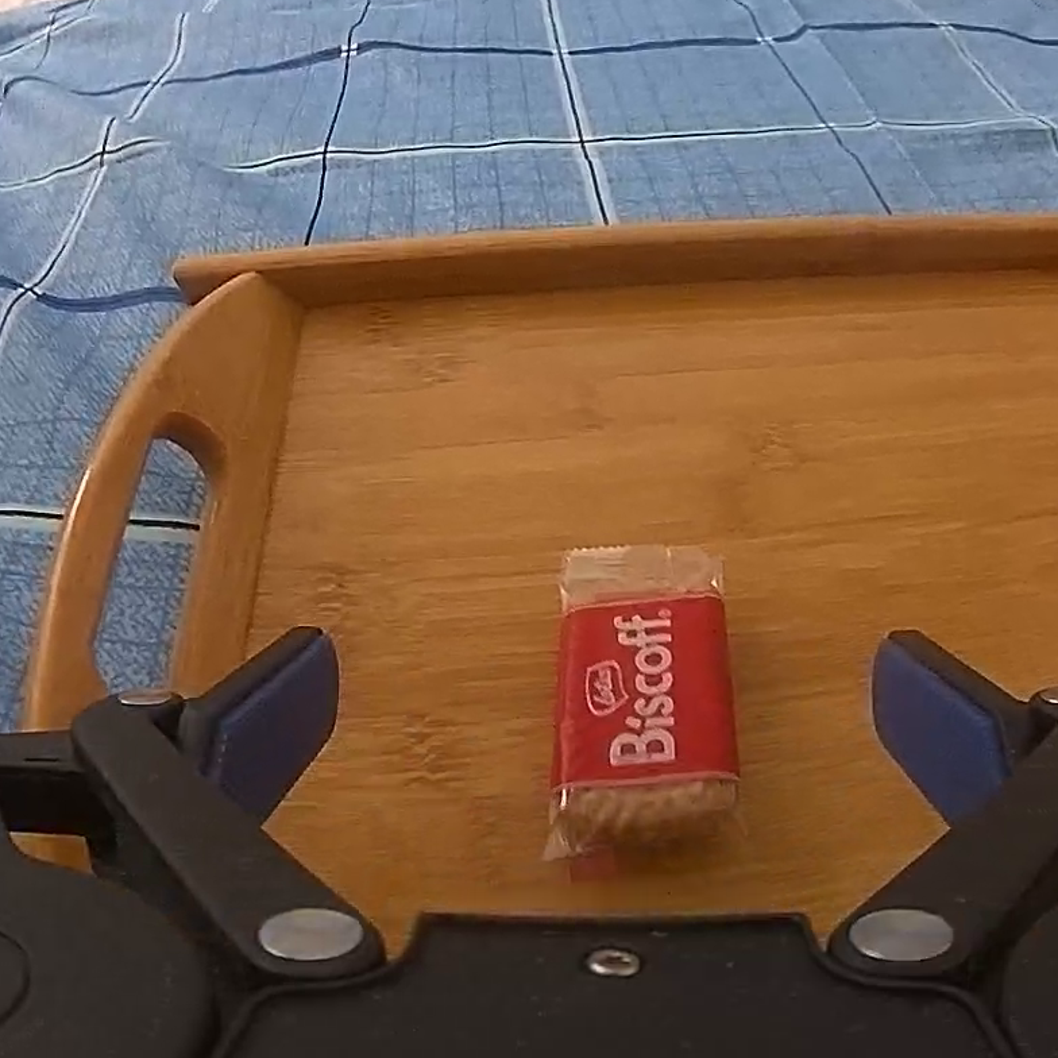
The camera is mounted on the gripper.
> Answer right or left: where is the Biscoff packet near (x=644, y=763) relative to the wooden tray near (x=1019, y=440) in the photo?
left
> In this photo, which way must the Biscoff packet travel vertically to reach the wooden tray near (x=1019, y=440): up or down?
up
> Moving the Biscoff packet so it sits at the wooden tray near (x=1019, y=440): farther from the camera, or closer to the camera?
farther
> Given a 20 mm finger opening, is the Biscoff packet narrow enough?
No
